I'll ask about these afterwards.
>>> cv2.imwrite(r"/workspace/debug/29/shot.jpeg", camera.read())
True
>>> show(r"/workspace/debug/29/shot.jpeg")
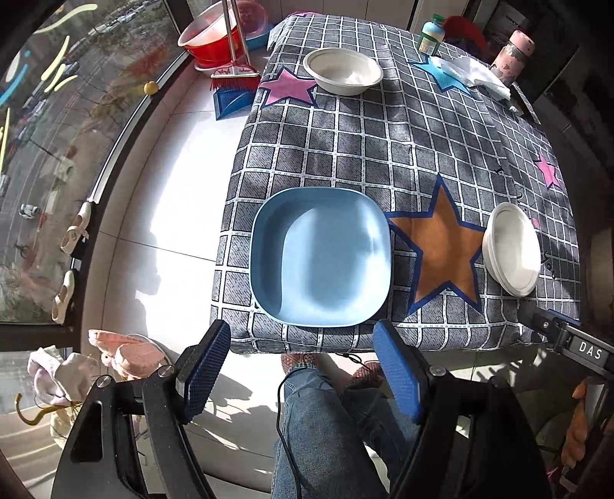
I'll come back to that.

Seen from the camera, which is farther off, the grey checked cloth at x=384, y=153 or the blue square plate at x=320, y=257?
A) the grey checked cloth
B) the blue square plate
A
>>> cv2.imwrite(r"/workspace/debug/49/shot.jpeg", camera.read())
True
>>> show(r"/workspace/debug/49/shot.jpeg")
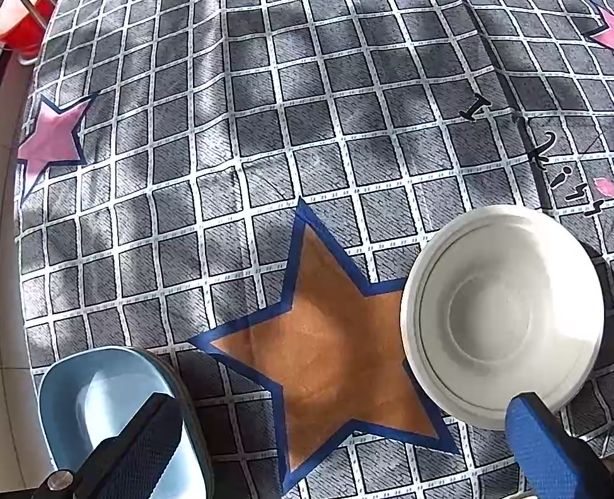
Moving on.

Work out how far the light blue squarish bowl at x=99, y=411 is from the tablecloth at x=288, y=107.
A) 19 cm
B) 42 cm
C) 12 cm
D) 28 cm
D
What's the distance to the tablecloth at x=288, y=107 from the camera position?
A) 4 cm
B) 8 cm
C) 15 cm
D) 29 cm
D
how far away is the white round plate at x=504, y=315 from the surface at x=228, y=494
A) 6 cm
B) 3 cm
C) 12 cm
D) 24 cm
D
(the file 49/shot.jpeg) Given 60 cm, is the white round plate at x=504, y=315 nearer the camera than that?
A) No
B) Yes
B
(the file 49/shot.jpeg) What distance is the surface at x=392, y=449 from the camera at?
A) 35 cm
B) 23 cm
B
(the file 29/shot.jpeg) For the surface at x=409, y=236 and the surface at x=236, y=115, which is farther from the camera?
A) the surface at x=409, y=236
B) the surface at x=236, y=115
B
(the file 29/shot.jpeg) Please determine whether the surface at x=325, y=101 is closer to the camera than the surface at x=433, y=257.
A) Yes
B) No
B
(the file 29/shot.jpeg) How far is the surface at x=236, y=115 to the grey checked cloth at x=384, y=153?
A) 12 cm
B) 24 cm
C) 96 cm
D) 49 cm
C
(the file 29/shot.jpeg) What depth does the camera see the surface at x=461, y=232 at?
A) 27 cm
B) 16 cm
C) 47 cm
A
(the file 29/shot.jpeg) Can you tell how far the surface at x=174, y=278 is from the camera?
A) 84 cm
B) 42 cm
A
